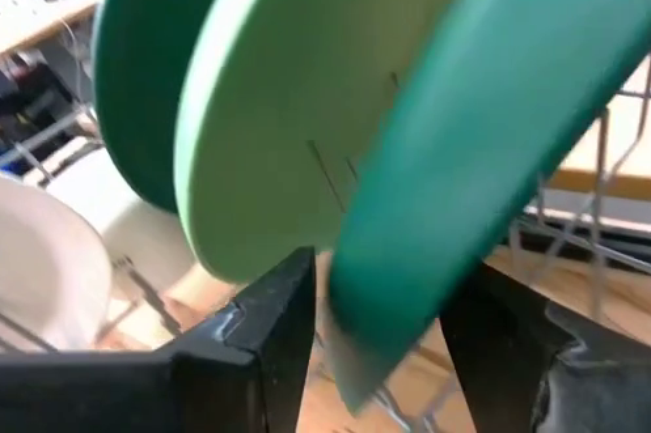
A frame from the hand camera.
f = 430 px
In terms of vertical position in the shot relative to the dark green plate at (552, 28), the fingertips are further down.
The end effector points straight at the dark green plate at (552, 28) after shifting 21 millimeters right and 57 millimeters up.
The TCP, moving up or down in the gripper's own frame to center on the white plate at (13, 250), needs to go 59 millimeters down.
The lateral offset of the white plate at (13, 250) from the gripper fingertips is 197 millimeters left.
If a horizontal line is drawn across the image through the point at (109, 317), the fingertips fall above it.
